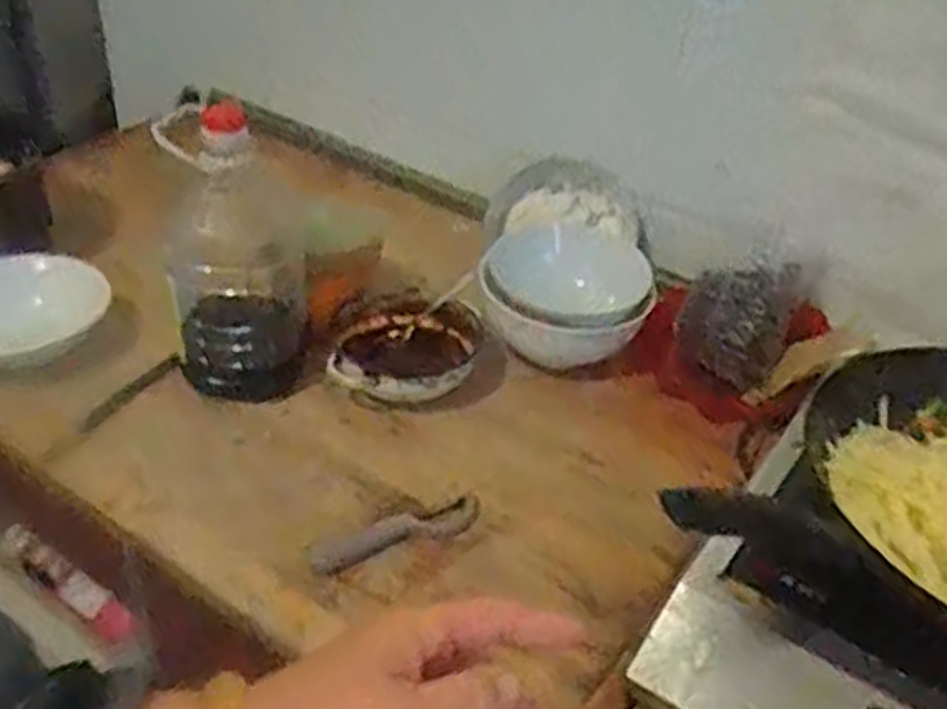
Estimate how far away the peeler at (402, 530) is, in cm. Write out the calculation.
Edge pixels: (308, 562), (479, 507)
Physical span ≈ 14.8 cm
Span in pixels = √((479 − 308)² + (562 − 507)²) = 180 px
Focal length ≈ 970 px
Depth = focal length × physical span ÷ span in pixels = 970 × 14.8 ÷ 180 = 79.8 cm
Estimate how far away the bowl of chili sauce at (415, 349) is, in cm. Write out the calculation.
Edge pixels: (329, 350), (479, 350)
Physical span ≈ 14.5 cm
Span in pixels = 479 − 329 = 150 px
Depth = focal length × physical span ÷ span in pixels = 970 × 14.5 ÷ 150 = 93.8 cm
